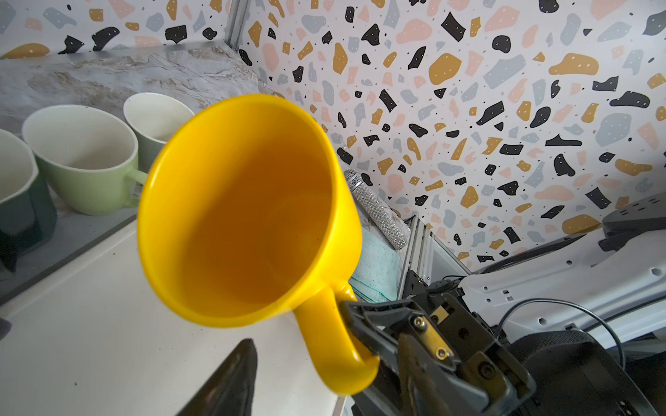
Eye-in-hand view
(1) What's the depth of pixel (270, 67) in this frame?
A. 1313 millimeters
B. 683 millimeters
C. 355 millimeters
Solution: B
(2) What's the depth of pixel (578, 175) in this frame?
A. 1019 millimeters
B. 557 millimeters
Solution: B
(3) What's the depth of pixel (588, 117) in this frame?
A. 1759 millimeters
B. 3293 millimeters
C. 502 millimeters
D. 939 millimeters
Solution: C
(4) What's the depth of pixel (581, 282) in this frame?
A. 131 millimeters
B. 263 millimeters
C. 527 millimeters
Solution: B
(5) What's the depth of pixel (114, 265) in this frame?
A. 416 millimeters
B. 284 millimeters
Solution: B
